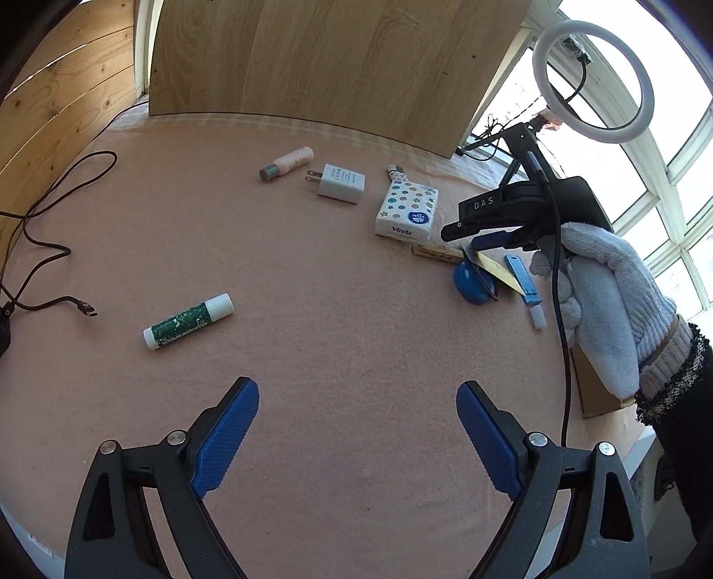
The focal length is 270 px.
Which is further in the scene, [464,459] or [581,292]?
[464,459]

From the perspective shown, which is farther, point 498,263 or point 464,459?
point 498,263

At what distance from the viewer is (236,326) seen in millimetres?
186

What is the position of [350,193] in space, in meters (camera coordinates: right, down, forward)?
(-0.008, -0.117, 0.273)

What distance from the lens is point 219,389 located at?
6.36 inches

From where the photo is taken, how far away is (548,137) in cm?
50.4

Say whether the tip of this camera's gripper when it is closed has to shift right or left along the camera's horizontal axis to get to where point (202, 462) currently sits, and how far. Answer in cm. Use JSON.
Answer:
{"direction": "left", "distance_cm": 4.6}

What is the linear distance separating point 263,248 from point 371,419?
0.539 feet

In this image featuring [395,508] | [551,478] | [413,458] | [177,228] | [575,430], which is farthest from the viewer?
[575,430]

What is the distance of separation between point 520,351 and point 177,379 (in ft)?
1.07

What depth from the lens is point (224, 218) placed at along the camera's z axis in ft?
0.74

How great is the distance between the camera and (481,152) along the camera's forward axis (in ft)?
1.73

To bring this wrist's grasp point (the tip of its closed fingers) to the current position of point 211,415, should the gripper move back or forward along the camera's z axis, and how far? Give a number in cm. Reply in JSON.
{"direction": "back", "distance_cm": 4.9}

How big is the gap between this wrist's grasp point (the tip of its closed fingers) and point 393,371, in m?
0.09

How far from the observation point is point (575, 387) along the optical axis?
0.901 feet

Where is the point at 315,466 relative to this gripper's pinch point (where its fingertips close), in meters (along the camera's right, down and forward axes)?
(-0.028, 0.073, 0.027)

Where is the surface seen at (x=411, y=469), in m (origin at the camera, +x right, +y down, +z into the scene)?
(0.040, 0.123, 0.174)

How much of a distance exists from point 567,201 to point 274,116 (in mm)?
412

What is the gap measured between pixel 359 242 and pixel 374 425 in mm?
167

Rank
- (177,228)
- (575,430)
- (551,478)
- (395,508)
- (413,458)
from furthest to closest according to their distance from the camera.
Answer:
(575,430)
(177,228)
(413,458)
(395,508)
(551,478)

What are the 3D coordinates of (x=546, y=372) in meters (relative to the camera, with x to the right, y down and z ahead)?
(0.224, 0.082, 0.265)

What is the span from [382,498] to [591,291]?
214 mm

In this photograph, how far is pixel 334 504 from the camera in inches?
5.81

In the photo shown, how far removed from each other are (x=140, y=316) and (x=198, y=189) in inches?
5.78

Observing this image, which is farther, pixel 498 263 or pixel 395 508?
pixel 498 263

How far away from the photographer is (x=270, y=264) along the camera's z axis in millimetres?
219

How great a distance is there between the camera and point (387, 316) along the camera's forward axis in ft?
0.76
